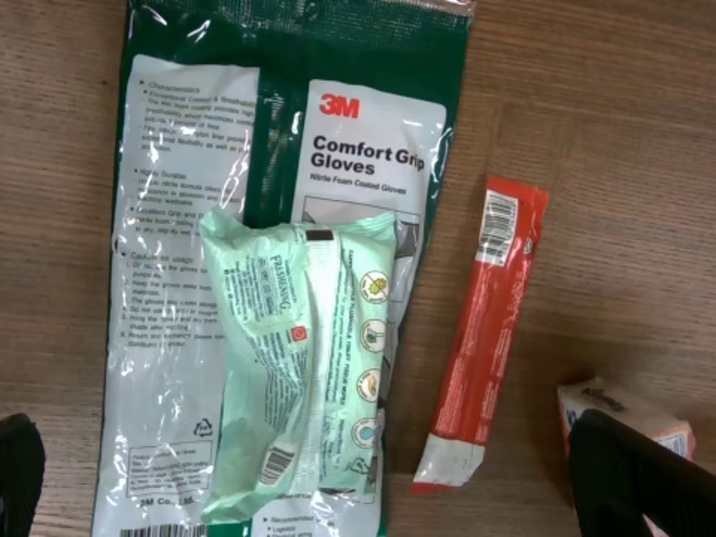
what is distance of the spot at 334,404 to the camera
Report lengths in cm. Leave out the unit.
18.5
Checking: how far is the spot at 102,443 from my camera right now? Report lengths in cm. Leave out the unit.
18.8
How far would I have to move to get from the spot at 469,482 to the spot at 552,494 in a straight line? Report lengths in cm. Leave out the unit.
4.8
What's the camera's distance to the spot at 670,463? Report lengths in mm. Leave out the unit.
73
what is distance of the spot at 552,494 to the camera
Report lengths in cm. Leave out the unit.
26.1
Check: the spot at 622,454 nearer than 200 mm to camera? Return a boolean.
true
